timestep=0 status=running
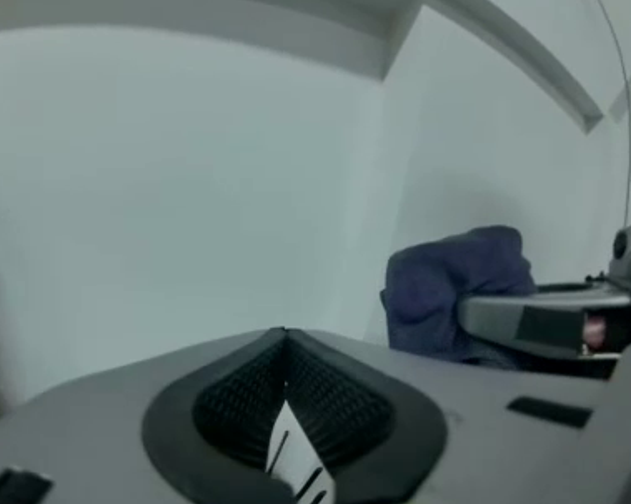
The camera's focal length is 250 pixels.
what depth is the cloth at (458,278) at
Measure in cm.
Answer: 15.2 cm
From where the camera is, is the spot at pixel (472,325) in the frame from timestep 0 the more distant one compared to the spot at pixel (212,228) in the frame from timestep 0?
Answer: Nope
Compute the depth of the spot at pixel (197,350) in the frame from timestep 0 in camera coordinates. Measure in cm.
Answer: 8.8 cm
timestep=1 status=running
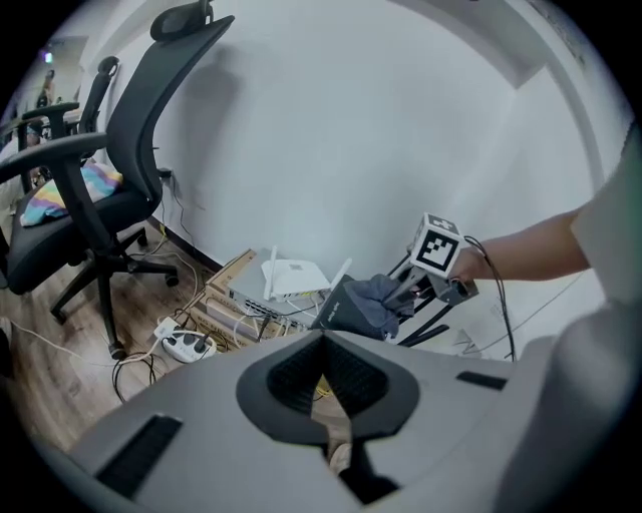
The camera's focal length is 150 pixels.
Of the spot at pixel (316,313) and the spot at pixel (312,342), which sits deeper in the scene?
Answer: The spot at pixel (316,313)
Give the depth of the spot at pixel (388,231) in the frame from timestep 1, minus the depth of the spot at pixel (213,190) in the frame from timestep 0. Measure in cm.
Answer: 8.0 cm
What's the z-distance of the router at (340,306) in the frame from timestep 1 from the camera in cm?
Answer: 37.1 cm
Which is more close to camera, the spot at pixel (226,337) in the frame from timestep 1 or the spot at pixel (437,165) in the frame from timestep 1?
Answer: The spot at pixel (437,165) in the frame from timestep 1
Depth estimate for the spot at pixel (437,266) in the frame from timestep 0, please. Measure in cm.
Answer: 15.9 cm
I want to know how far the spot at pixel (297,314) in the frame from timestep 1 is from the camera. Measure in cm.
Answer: 35.2 cm
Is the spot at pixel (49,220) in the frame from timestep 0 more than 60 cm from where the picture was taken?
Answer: Nope
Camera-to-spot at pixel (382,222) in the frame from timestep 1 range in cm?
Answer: 43.5 cm
